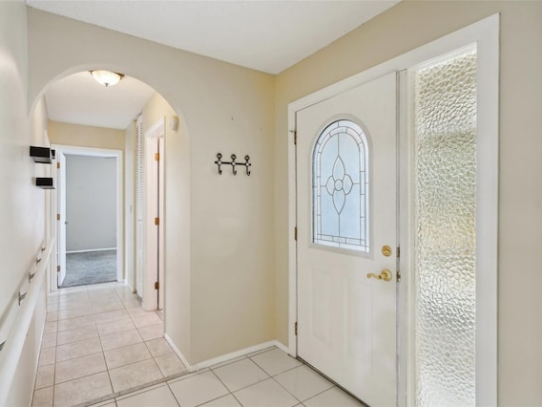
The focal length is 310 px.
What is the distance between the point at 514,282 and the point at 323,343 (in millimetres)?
1331

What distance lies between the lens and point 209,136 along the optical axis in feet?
8.05

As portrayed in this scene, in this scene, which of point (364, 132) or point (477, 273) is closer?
point (477, 273)

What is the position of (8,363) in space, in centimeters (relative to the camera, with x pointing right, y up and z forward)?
(-68, -42, 80)

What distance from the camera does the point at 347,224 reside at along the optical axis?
2106mm

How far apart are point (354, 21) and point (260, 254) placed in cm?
187

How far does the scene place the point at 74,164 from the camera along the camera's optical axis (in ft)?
25.8

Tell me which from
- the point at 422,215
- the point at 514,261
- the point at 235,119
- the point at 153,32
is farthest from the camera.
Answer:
the point at 235,119

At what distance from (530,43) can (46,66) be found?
8.17 feet

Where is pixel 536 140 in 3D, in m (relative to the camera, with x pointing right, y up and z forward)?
(1.08, 0.26, 1.29)

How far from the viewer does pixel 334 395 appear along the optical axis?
82.3 inches

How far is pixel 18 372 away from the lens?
1508 mm

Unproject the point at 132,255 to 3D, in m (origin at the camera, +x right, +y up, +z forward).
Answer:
(-2.01, -0.75, 4.46)

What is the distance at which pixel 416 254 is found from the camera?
1736 millimetres

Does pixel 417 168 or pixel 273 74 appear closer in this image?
pixel 417 168

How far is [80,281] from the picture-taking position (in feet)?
16.3

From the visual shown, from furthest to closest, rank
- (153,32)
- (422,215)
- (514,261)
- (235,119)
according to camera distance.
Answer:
(235,119), (153,32), (422,215), (514,261)

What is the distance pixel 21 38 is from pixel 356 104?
1.91 m

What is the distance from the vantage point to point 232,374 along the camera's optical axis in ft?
7.65

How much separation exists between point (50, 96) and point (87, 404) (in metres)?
3.05

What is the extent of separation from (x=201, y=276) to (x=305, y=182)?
1097 mm

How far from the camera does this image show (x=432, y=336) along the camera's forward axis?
1675mm

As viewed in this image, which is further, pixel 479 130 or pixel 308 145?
pixel 308 145
